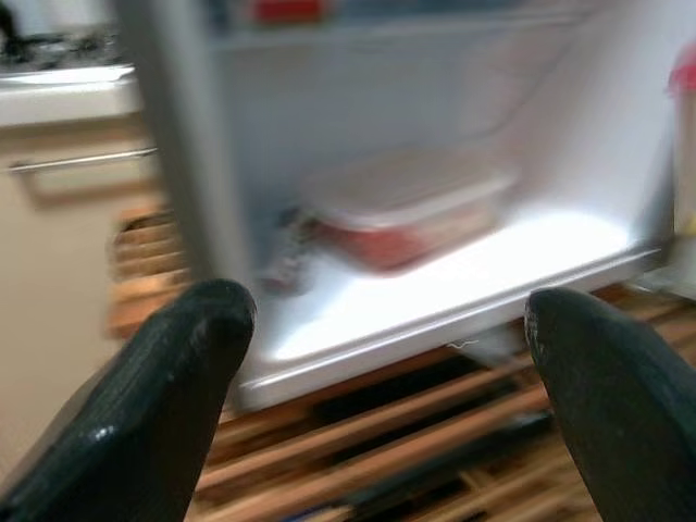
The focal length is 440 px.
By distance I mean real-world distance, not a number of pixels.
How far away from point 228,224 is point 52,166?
47.0 cm

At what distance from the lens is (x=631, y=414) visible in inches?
2.57

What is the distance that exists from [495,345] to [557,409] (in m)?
0.300

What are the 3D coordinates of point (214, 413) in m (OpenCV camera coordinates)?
(-0.025, 0.028, 0.081)

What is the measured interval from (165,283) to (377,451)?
27.7 centimetres

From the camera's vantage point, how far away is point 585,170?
445 mm

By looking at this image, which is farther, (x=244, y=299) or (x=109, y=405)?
(x=244, y=299)

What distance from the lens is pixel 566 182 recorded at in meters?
0.470

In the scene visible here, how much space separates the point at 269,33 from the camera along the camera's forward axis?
1.047ft

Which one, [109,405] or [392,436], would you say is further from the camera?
[392,436]

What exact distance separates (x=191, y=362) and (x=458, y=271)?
1.185 ft

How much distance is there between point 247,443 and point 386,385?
11.8 cm

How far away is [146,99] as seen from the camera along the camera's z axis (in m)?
0.203

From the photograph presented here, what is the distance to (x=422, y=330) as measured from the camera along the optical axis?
35.9 cm

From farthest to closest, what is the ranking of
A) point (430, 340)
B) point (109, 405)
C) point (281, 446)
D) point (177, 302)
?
point (430, 340) > point (281, 446) > point (177, 302) > point (109, 405)

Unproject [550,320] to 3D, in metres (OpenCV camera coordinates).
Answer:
(0.041, 0.012, 0.089)

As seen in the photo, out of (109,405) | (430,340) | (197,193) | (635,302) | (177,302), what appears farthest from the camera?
(635,302)

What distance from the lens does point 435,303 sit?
36.9 cm

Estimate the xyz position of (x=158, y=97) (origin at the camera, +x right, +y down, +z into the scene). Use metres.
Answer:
(-0.089, -0.076, 0.205)

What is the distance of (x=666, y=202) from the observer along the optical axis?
38.5 centimetres

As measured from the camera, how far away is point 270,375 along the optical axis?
0.320 meters

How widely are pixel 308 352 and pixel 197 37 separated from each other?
21.5 centimetres

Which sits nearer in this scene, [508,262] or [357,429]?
[357,429]
